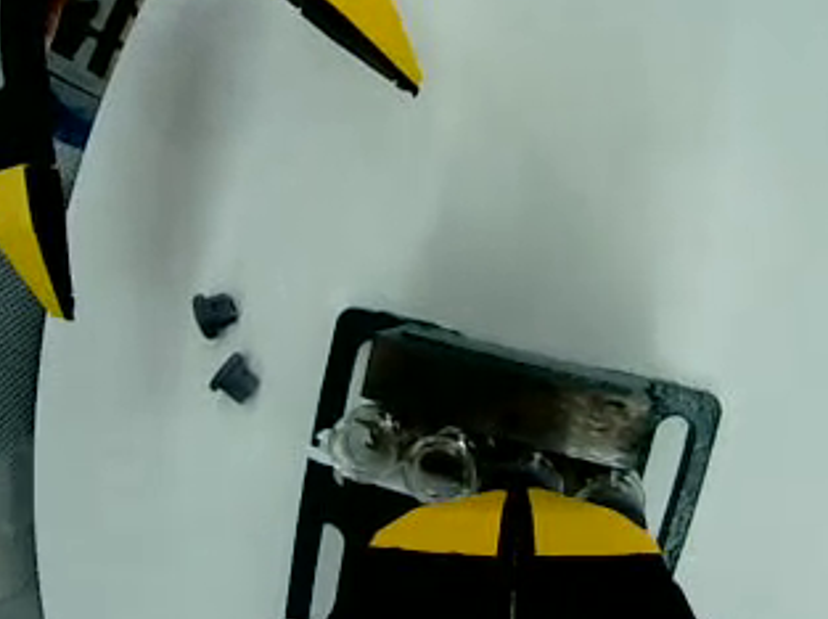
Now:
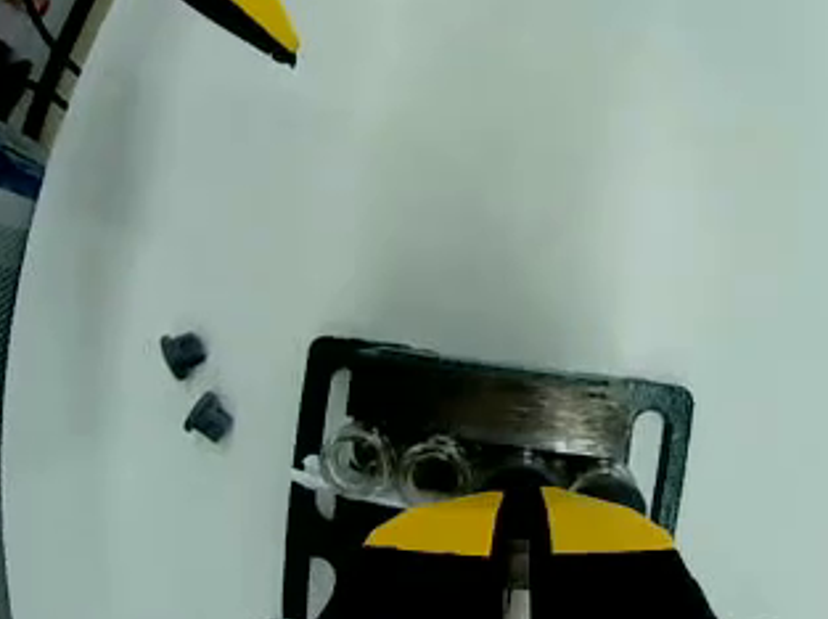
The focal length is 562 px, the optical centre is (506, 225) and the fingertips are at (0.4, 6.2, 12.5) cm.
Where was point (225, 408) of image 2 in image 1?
[253, 370]
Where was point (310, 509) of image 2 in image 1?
[326, 478]
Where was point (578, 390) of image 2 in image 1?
[597, 396]
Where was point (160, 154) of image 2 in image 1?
[215, 115]
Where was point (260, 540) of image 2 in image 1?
[274, 511]
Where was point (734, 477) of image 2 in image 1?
[760, 484]
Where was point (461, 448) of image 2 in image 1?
[471, 442]
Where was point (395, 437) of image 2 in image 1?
[407, 425]
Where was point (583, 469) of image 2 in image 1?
[593, 477]
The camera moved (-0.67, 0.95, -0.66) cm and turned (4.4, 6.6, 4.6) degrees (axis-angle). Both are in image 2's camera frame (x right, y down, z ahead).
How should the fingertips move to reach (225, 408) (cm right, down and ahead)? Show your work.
Same point in image 1: (253, 370)
Lens distortion: too large to triangulate
Estimated depth ≈ 18.7 cm
Right of the camera ≈ -10.7 cm
Down from the camera ≈ 7.0 cm
Offset = (right, down, depth) - fingertips = (-10.7, 7.0, 18.7) - (0.4, 6.2, 12.5) = (-11.1, 0.8, 6.2) cm
Between the fingers? no
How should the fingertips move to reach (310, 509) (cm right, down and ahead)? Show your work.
Same point in image 1: (326, 478)
Lens distortion: too large to triangulate
Estimated depth ≈ 17.4 cm
Right of the camera ≈ -7.0 cm
Down from the camera ≈ 10.1 cm
Offset = (right, down, depth) - fingertips = (-7.0, 10.1, 17.4) - (0.4, 6.2, 12.5) = (-7.4, 3.9, 4.9) cm
Between the fingers? no
